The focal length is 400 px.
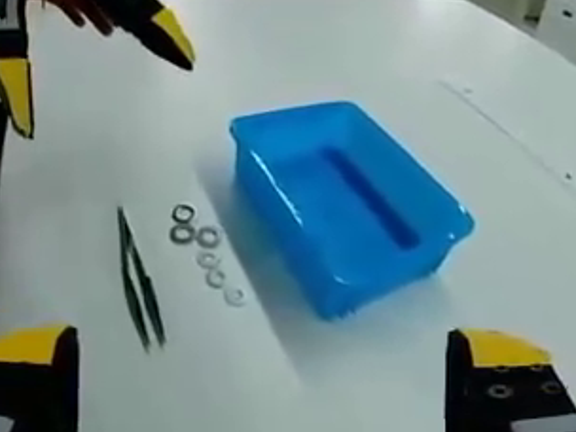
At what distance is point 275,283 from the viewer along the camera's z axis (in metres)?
0.272

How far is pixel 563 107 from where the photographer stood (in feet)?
1.877

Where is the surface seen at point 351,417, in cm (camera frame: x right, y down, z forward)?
(3.8, 11.9, 21.2)

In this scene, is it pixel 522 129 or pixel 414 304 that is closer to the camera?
pixel 414 304

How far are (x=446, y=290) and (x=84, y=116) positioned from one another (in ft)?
1.232

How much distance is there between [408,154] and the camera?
1.000 ft

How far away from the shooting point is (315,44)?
570 millimetres

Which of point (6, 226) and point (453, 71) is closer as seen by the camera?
point (6, 226)

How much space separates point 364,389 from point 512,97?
21.10 inches

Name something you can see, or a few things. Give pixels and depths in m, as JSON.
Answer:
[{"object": "blue rectangular container", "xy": [347, 199], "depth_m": 0.335}]

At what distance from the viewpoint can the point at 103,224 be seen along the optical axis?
0.281 meters

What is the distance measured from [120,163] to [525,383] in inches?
13.13

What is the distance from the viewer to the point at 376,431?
0.206m

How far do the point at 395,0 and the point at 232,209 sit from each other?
2.655ft

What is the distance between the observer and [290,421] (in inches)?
8.11

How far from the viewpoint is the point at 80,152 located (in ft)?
1.083

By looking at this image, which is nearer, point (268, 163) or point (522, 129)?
point (268, 163)

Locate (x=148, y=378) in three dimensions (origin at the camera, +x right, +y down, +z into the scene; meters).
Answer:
(-0.078, 0.097, 0.210)
